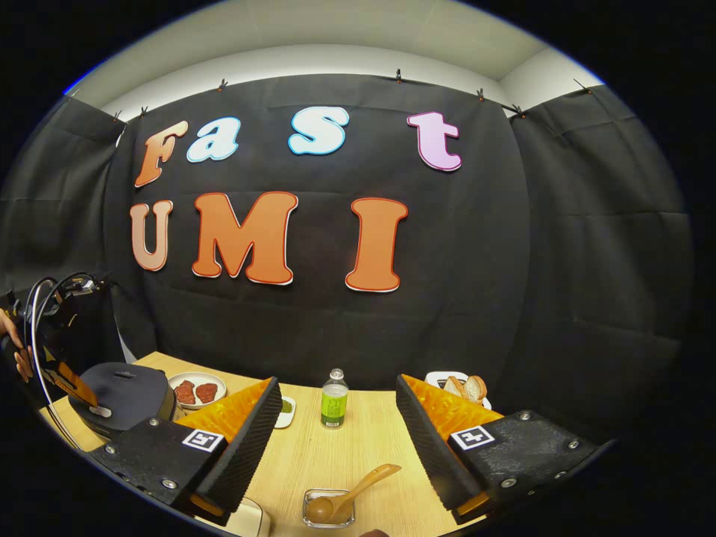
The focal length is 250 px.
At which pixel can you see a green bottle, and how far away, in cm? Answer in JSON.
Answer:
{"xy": [333, 399], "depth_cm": 43.9}

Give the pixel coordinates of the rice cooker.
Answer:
[118,395]

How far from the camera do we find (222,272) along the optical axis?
0.646 meters

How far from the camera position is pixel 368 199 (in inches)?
25.40

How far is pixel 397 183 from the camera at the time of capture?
2.129 ft

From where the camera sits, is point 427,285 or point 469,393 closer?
point 469,393

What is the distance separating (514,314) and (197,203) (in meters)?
1.137

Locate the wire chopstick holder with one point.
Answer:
(314, 512)

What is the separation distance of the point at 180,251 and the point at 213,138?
0.460 metres

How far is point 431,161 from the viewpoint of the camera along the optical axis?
651mm

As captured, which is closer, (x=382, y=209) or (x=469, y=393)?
(x=469, y=393)

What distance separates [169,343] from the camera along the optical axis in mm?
657

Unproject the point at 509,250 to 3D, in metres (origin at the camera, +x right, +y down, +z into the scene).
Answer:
(0.501, -0.070, 0.676)

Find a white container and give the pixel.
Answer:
[247, 518]

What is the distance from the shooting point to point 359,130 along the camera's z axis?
0.629 m

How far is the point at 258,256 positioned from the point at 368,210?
13.62 inches

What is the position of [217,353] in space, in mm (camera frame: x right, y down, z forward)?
(-475, 330, 669)

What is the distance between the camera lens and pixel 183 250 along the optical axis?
0.627m

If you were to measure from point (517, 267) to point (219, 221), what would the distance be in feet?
3.187

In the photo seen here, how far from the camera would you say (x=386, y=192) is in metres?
0.650
